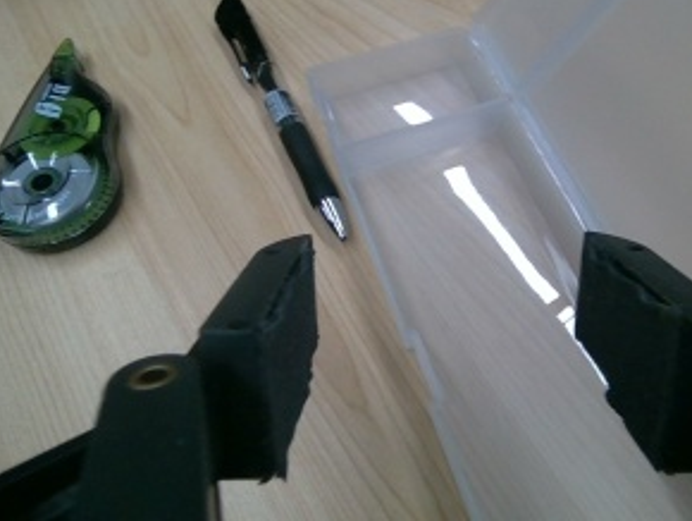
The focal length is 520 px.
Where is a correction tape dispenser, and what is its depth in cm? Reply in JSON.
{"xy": [48, 180], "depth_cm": 19.3}
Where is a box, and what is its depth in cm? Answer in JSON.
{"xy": [485, 137], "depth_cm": 21.7}
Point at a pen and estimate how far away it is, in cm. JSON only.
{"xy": [235, 25], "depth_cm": 23.5}
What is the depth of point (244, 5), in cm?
24.2
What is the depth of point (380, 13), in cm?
25.0
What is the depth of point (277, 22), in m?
0.25
